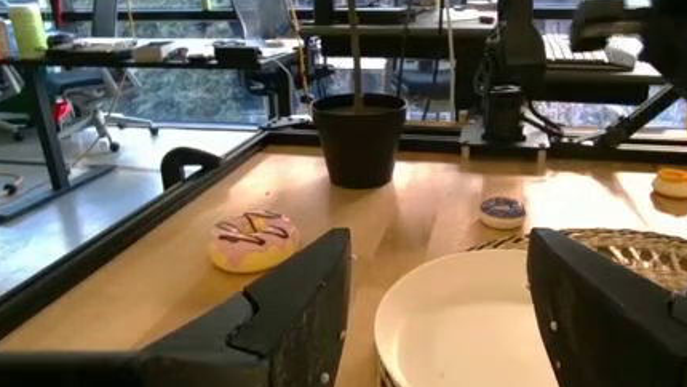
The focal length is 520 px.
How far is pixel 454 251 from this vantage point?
463 millimetres

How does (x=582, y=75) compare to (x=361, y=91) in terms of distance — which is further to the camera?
(x=582, y=75)

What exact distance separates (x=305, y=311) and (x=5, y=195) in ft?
10.224

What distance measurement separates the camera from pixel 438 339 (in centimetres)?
32.3

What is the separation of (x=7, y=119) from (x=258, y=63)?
2.219 metres

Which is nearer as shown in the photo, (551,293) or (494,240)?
(551,293)

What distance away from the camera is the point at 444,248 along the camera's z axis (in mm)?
466

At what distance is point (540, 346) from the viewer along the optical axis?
0.321 meters

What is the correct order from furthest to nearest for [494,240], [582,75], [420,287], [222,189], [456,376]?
[582,75], [222,189], [494,240], [420,287], [456,376]

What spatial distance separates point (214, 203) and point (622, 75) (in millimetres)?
755

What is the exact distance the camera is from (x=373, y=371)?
0.329m

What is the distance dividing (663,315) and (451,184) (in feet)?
1.815

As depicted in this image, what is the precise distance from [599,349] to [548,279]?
1.9 centimetres

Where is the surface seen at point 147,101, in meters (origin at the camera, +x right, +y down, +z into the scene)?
(-1.302, -0.623, 3.593)

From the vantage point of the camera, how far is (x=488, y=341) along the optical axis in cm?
33.1

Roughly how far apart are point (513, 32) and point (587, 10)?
0.294 metres

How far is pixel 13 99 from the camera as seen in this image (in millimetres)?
3056

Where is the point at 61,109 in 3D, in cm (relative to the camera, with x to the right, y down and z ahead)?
(-170.2, -51.6, 330.0)

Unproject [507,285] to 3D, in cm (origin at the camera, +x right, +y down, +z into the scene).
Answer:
(12.4, 6.9, 38.5)

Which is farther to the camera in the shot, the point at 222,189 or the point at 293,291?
the point at 222,189

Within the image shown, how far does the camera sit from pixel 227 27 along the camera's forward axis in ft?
10.186

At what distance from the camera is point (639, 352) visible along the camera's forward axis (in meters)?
0.065

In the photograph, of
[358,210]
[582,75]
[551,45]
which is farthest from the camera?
[551,45]
